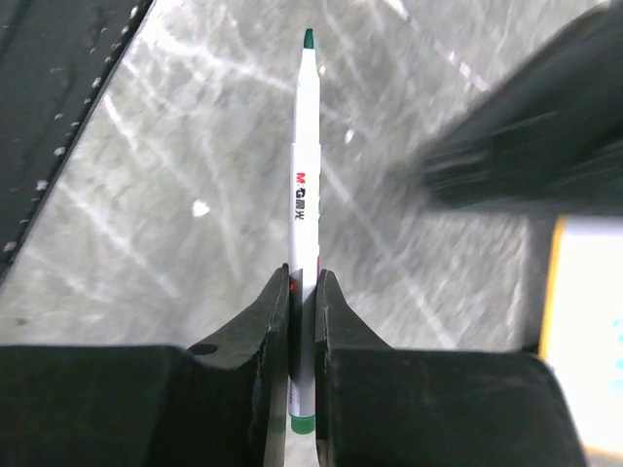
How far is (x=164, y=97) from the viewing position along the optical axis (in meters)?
0.212

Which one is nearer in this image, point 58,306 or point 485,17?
point 58,306

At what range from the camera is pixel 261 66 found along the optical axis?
0.224m

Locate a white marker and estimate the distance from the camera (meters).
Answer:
(304, 175), 0.123 meters

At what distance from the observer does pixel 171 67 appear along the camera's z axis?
209 millimetres

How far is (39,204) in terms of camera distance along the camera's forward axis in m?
0.204

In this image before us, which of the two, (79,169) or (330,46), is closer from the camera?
(79,169)

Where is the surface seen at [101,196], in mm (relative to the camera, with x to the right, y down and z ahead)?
(-122, -20, 213)

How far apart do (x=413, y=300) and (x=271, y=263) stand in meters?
0.121

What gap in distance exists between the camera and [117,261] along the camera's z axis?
0.735 ft

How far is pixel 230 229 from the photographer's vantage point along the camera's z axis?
24.2cm

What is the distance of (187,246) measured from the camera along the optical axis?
23.5cm

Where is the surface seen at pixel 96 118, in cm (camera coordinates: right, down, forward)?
(-11.9, -6.1, 20.4)

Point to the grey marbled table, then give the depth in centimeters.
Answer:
(176, 224), 23.0 centimeters

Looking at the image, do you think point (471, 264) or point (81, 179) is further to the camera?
point (471, 264)

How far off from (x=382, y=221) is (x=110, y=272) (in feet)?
0.588

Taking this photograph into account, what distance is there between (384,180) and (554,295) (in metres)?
0.183

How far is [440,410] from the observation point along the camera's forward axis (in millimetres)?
31

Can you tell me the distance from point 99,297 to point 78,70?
12.6 cm
